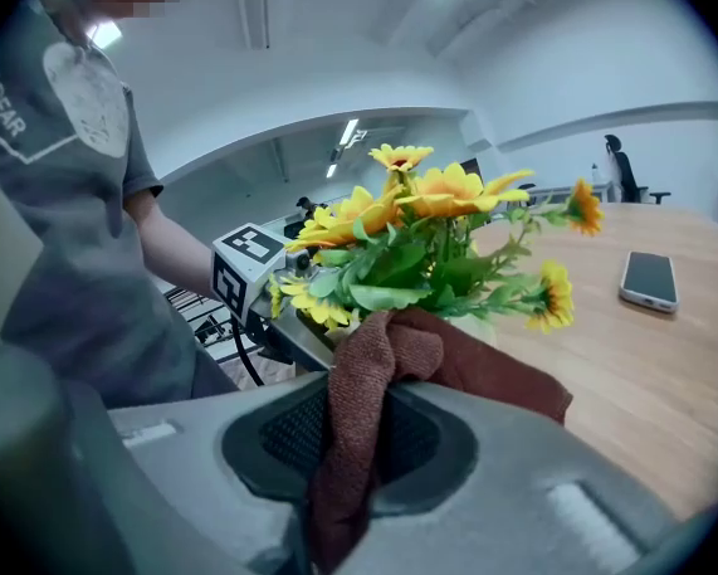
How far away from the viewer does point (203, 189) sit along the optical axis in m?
3.97

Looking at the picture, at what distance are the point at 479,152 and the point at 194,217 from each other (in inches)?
280.68

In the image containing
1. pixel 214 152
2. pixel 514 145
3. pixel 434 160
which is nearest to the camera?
pixel 214 152

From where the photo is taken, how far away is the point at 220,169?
3.79 metres

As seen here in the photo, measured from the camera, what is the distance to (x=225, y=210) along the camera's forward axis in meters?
4.66

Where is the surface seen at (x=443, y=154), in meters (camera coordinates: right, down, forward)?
(1.720, -2.672, 3.145)

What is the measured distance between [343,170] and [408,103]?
14.241 feet

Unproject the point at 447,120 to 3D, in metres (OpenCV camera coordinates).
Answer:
(1.669, -3.100, 2.620)

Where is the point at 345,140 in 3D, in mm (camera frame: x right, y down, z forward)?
(-306, -3330, 3602)

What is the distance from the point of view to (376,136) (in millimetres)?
3793

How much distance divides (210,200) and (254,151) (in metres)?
2.04

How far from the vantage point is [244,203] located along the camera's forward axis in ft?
16.08

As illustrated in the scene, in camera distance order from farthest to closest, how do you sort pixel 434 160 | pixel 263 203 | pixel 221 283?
pixel 263 203
pixel 434 160
pixel 221 283

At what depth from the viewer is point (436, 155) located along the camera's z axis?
3300mm

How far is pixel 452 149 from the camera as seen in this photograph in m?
2.91

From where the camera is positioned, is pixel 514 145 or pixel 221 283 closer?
pixel 221 283

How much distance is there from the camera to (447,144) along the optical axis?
115.79 inches

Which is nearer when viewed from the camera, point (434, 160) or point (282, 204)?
point (434, 160)

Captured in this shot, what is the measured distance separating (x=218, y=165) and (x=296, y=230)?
3687mm

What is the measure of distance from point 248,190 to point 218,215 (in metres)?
1.18

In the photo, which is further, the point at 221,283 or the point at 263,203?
the point at 263,203

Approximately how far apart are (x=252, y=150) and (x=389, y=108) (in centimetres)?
364.9

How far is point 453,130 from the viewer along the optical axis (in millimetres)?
2651
